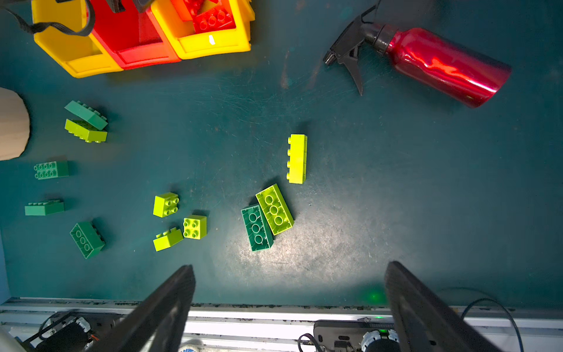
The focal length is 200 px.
With only rightward moves allowed in the camera's view, which of the red spray bottle located at (464,74) or the short lime brick located at (270,198) should be moved to close the gap between them?

The short lime brick

Zoomed in at the bottom of this image and scrolling up, which of the red spray bottle located at (464,74) or the short lime brick located at (270,198) comes into view first?

The short lime brick

For someone facing the lens head-on, which arm, right or left, would have to reach across their body to touch the red spray bottle located at (464,74)?

Right

After mirroring the image left-to-right, which would appear higher, the short lime brick located at (270,198) or the red spray bottle located at (464,74)?

The red spray bottle

Mirror this picture across its horizontal midline: is the red container located at (127,32) now left or right of centre?

Left

If you pull the red container located at (127,32) toward the centre of the photo, on which side of it are you, right or left?

Right

